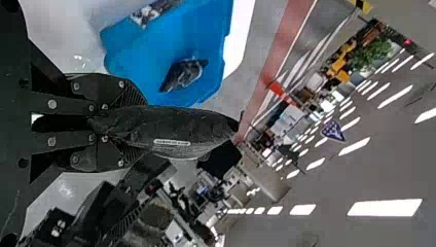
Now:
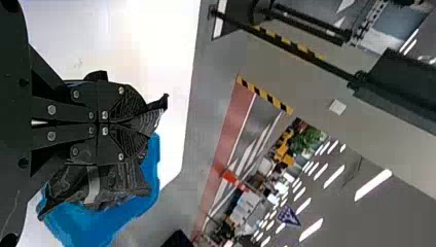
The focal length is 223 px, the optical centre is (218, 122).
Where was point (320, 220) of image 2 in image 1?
[366, 139]
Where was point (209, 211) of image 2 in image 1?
[252, 121]
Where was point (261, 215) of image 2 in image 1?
[302, 130]
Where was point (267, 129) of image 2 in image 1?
[325, 39]
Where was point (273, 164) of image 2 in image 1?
[324, 80]
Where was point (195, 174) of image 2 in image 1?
[243, 83]
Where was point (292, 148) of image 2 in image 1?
[350, 64]
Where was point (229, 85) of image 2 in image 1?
out of view
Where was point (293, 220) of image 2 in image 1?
[338, 136]
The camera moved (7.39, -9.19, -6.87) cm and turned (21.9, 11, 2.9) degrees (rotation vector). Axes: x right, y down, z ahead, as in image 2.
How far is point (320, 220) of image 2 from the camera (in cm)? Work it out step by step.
Same point in image 1: (366, 139)
Lens distortion: small
Without the rotation = (366, 139) rotated by (-21.9, -11, -2.9) degrees = (324, 218)
Disparity in x = 324 - 320 = 4 px, too small to triangulate
Estimated depth ≈ 528.0 cm
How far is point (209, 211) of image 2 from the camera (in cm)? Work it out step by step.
Same point in image 1: (252, 121)
Lens distortion: small
Without the rotation = (252, 121) rotated by (-21.9, -11, -2.9) degrees = (211, 209)
Disparity in x = 211 - 209 = 2 px, too small to triangulate
Estimated depth ≈ 659.9 cm
